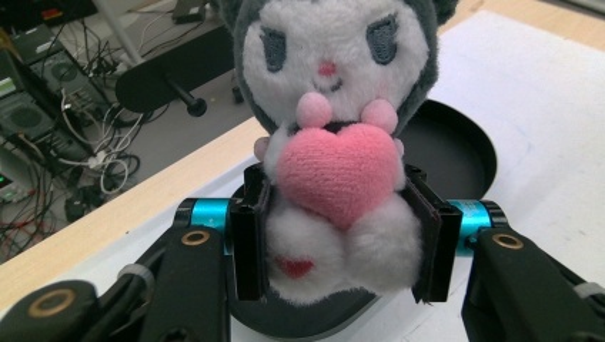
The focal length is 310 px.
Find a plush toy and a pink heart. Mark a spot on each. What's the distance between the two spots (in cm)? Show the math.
Plush toy: at (337, 56), depth ≈ 6.4 cm
Pink heart: at (338, 168), depth ≈ 5.9 cm
Difference across the image ≈ 2.4 cm
Depth difference = 6.4 - 5.9 = 0.5 cm
Distance = sqrt(difference across the image^2 + depth difference^2) = sqrt(2.4^2 + 0.5^2) = 2.5 cm
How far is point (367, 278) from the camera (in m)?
0.069
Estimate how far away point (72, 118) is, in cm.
129.4
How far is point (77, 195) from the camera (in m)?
1.163
